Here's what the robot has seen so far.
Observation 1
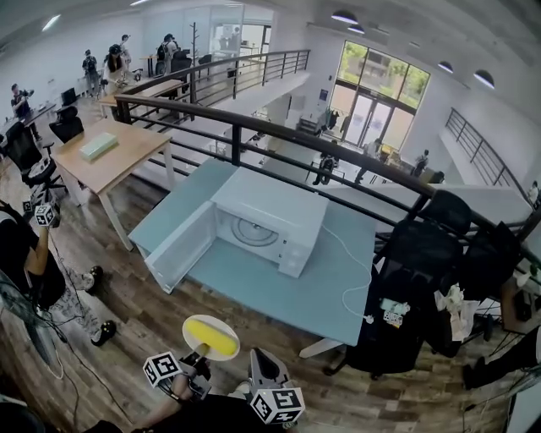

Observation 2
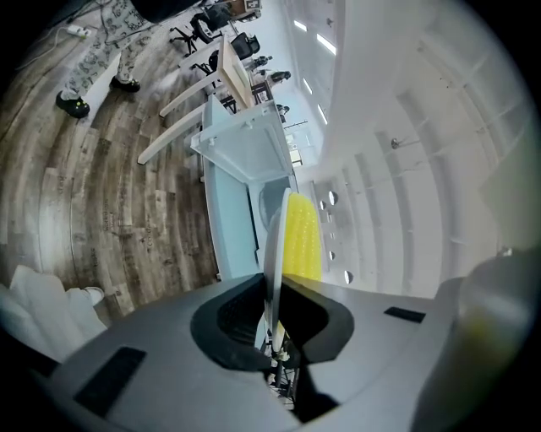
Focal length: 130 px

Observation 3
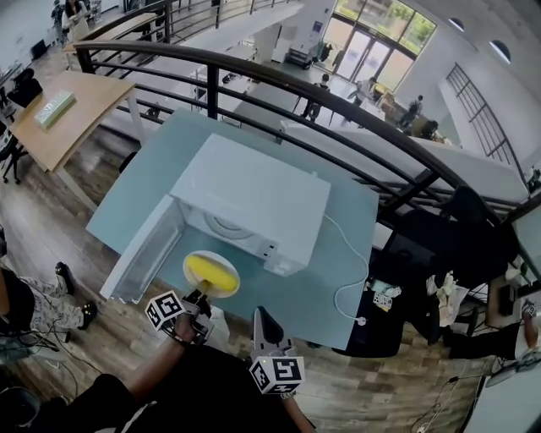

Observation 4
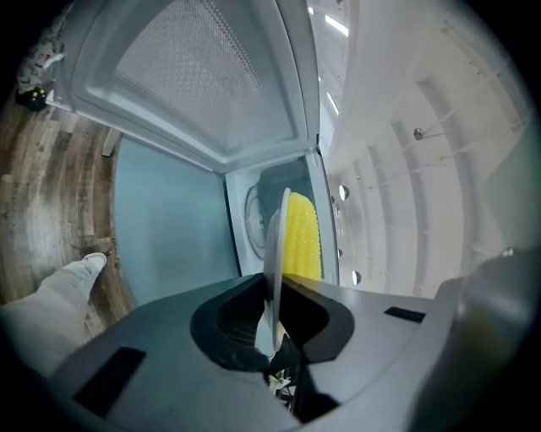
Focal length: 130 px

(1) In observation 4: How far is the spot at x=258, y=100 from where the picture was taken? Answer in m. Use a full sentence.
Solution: The spot at x=258, y=100 has a depth from the camera of 0.125 m.
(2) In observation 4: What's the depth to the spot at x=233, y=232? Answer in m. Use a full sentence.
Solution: The camera sees the spot at x=233, y=232 at a depth of 0.340 m.
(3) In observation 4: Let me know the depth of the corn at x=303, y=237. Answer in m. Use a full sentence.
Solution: Relative to the camera, the corn at x=303, y=237 sits at a depth of 0.106 m.
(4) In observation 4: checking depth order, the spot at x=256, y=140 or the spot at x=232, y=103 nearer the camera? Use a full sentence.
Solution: Between the spot at x=256, y=140 and the spot at x=232, y=103, the lens is nearest to the spot at x=232, y=103.
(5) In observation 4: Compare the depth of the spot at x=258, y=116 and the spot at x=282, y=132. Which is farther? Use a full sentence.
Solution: Of the spot at x=258, y=116 and the spot at x=282, y=132, the more distant from the viewpoint is the spot at x=282, y=132.
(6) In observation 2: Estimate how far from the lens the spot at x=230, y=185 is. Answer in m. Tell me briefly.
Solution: The spot at x=230, y=185 is at a depth of 0.491 m.
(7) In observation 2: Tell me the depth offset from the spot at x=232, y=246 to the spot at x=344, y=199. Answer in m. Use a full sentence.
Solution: Seen from the camera, the spot at x=344, y=199 lies further off than the spot at x=232, y=246 by about 4.845 m.
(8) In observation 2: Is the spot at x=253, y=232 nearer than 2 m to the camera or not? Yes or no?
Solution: yes
